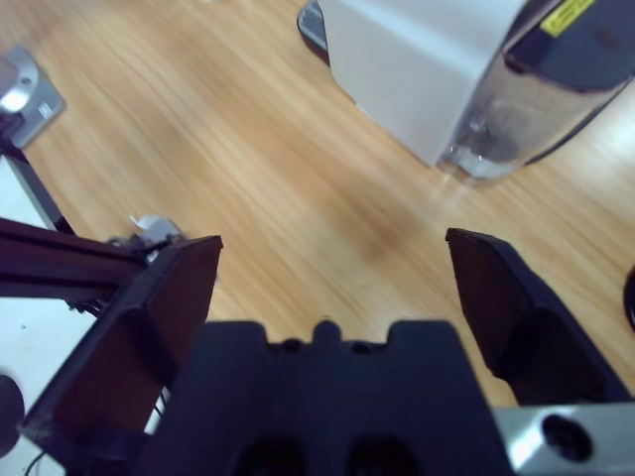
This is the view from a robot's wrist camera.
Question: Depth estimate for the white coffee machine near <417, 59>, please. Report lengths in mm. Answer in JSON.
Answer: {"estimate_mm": 234}

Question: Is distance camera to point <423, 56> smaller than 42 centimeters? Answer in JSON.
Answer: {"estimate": true}

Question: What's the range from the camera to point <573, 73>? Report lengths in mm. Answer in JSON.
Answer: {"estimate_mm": 172}

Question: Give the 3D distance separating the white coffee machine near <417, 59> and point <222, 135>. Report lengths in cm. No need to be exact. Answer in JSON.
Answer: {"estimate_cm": 26}

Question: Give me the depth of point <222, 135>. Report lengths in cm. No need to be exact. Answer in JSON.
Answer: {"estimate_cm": 39}

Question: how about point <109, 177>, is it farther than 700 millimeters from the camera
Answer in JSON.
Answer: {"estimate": false}

